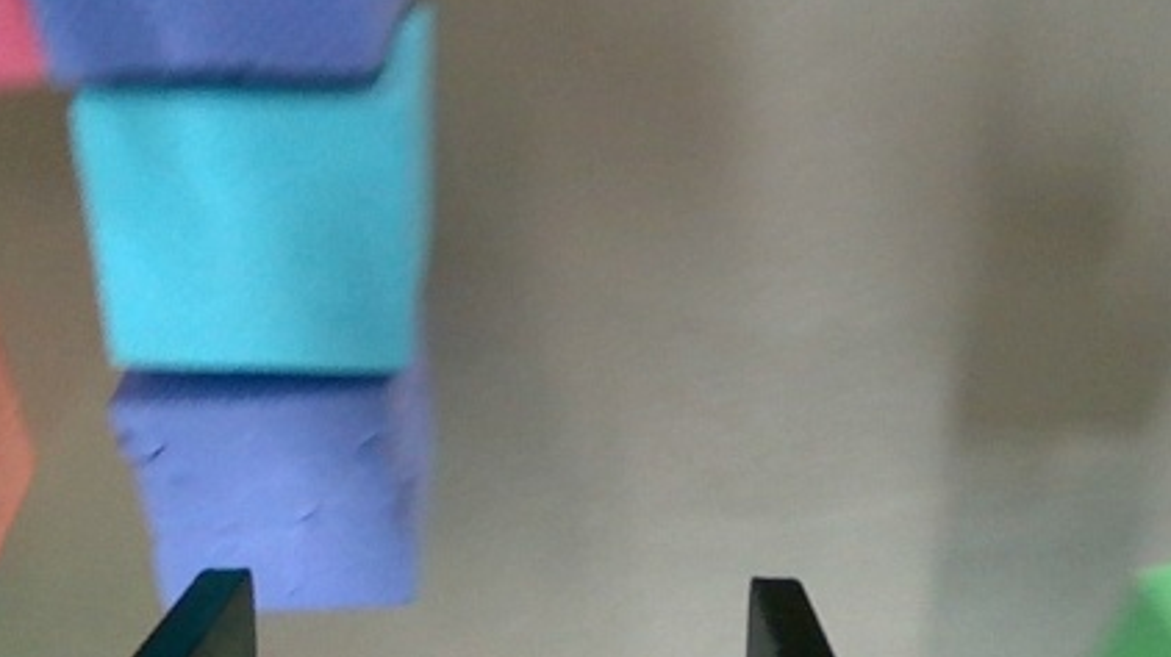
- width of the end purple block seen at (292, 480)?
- Roughly 62 mm.
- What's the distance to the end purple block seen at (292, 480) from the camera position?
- Roughly 235 mm.
